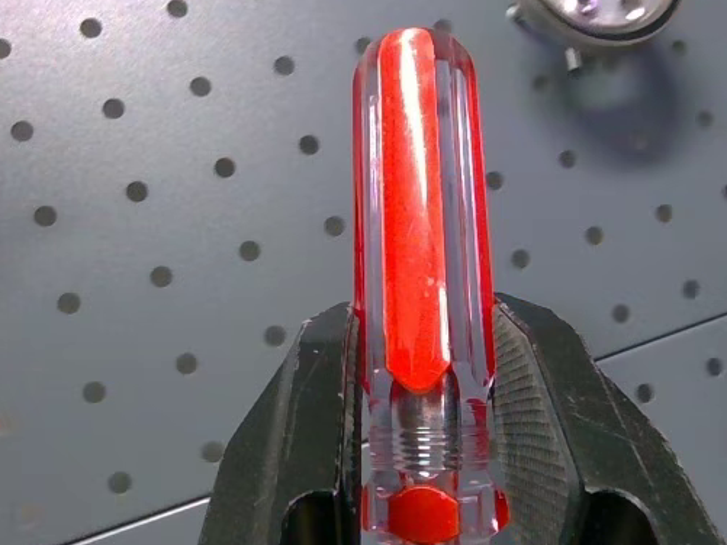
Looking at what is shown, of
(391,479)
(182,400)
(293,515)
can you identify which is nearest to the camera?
(293,515)

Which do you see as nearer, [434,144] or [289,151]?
[434,144]

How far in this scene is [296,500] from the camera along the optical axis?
0.197 feet

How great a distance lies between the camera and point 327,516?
62 millimetres

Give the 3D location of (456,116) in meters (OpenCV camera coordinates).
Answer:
(0.016, -0.026, 0.096)

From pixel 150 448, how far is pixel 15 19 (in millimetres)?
148

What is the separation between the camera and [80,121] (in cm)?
18.8

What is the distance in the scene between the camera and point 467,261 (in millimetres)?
90

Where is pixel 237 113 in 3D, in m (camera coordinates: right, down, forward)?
(-0.043, -0.054, 0.195)

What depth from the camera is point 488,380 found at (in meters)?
0.090

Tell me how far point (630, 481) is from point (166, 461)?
0.526 ft

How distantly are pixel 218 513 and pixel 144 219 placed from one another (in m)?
0.148

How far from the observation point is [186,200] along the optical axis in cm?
19.2

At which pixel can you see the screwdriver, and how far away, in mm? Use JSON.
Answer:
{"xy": [422, 279], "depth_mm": 88}

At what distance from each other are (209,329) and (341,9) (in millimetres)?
121

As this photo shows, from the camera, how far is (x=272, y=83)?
19.8 centimetres

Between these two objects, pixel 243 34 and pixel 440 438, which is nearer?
pixel 440 438

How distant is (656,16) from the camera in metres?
0.186
